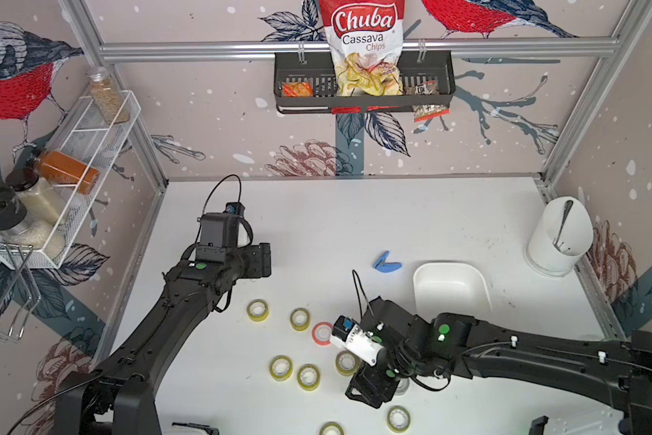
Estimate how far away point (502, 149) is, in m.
1.225
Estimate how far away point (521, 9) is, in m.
0.913
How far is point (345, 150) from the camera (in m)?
1.219
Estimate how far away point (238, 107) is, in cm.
108.9
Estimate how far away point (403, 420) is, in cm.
79.9
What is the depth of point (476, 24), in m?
0.941
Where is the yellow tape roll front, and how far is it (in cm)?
(397, 416), 80.1 cm
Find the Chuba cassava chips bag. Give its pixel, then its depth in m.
(363, 21), 0.817 m
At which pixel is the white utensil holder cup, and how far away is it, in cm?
(560, 237), 97.6 cm
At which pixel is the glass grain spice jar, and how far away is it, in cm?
(109, 103), 86.6 cm
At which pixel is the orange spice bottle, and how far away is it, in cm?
(58, 168), 72.4 cm
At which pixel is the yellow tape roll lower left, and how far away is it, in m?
(281, 368), 0.864 m
